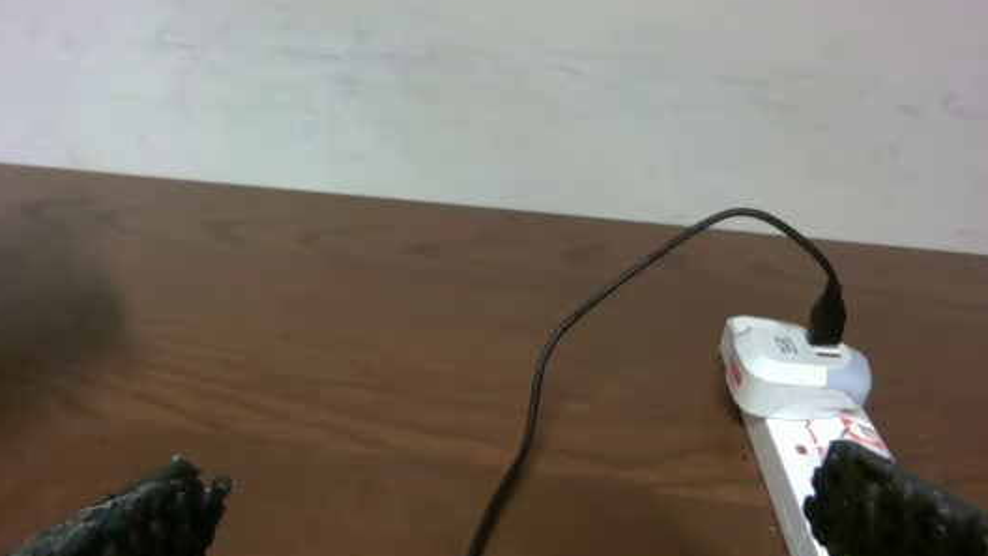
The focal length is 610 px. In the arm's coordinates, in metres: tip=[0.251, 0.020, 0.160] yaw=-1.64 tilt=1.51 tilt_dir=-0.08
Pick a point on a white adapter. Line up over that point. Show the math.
White adapter: at (796, 382)
Spot straight below the gripper: below the image
Error right in the image ≈ 0.160 m
Error up in the image ≈ 0.189 m
Image right, in the arm's axes = (cos(yaw), sin(yaw)) = (cos(-1.64), sin(-1.64)) = (-0.069, -0.998)
Image up, in the arm's axes = (-sin(yaw), cos(yaw)) = (0.998, -0.069)
Move = error right × image right + error up × image up = 0.160 × (-0.069, -0.998) + 0.189 × (0.998, -0.069) = (0.178, -0.173) m
New position = tip + move = (0.251, 0.020) + (0.178, -0.173) = (0.429, -0.153) m
Length of the move = √(0.178² + (-0.173)²) = 0.248 m
Lined up already (within 0.02 m)? 0.248 ≥ 0.02, so no
